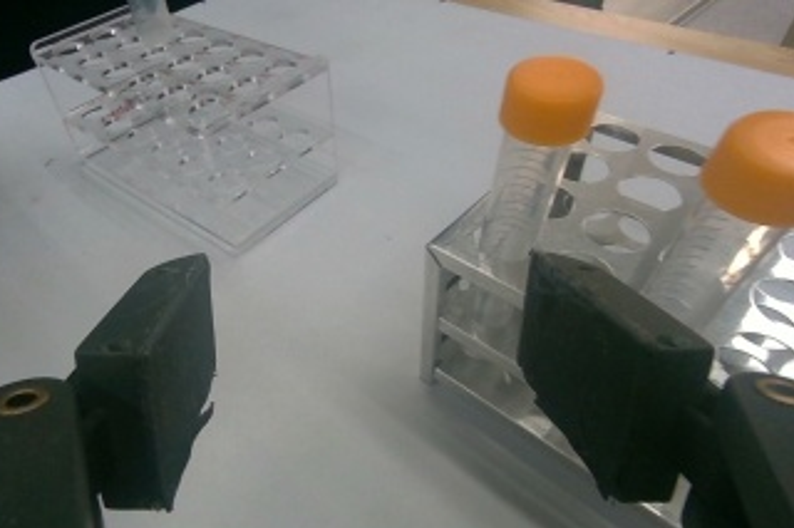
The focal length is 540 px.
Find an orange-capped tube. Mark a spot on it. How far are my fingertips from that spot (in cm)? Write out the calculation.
Where the fingertips would meet: at (371, 338), depth ≈ 11.2 cm
Orange-capped tube: at (780, 162), depth ≈ 9.2 cm
Ahead = object depth − fingertip depth = 9.2 − 11.2 = -2.0 cm
Right of the fingertips ≈ 6.9 cm
Down from the fingertips ≈ -3.2 cm
Straight-line distance = √(ahead² + right² + down²) = √((-2.0)² + 6.9² + (-3.2)²) = 7.9 cm
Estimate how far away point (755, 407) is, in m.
0.06
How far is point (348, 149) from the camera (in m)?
0.33
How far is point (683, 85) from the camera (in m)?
0.35
